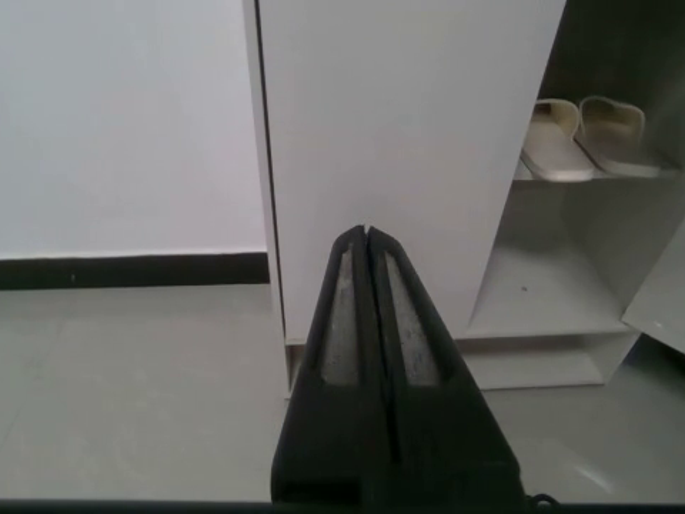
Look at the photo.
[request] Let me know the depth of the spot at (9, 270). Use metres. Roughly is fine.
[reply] 0.76
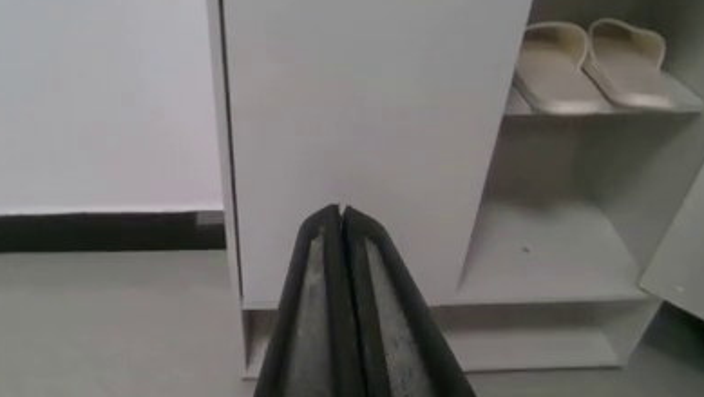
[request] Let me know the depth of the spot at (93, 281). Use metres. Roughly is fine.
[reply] 0.79
